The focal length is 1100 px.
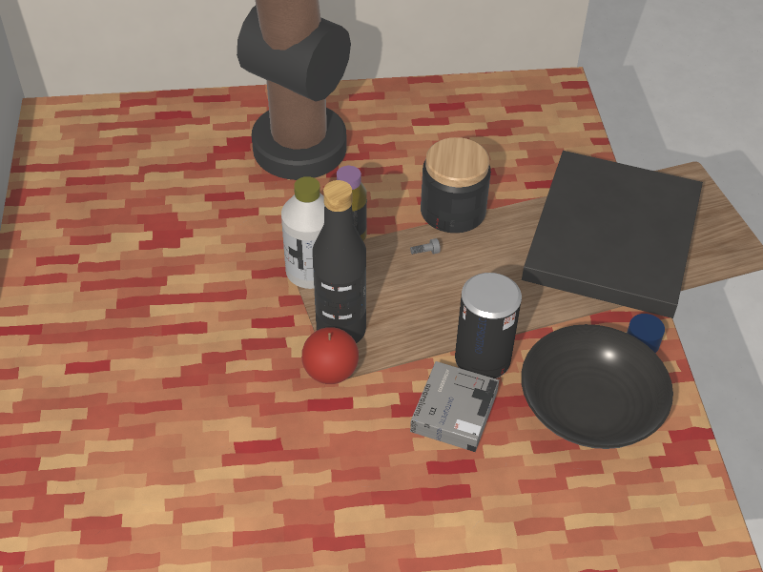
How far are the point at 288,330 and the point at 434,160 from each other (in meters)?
0.281

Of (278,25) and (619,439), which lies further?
(278,25)

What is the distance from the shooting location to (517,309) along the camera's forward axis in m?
1.197

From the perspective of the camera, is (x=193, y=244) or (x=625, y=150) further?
(x=625, y=150)

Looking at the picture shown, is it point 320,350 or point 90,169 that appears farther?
point 90,169

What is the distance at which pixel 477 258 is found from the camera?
1.402 m

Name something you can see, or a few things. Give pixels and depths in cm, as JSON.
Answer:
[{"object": "bottle", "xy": [340, 266], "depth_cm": 119.9}, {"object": "bolt", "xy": [427, 247], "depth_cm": 139.6}]

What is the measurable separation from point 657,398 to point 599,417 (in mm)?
68

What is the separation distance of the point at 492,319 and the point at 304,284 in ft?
0.914

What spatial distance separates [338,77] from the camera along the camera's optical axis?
4.675 ft

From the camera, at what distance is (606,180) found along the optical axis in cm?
146.1

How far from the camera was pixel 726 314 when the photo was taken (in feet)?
7.259

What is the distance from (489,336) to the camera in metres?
1.209

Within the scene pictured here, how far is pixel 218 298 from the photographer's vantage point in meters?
1.357

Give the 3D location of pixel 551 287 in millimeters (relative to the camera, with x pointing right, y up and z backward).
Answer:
(212, -2, -1370)

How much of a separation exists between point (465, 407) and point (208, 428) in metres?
0.289

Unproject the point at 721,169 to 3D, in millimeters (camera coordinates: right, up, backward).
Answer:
(770, 265, -2491)

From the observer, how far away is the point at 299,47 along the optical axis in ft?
4.426
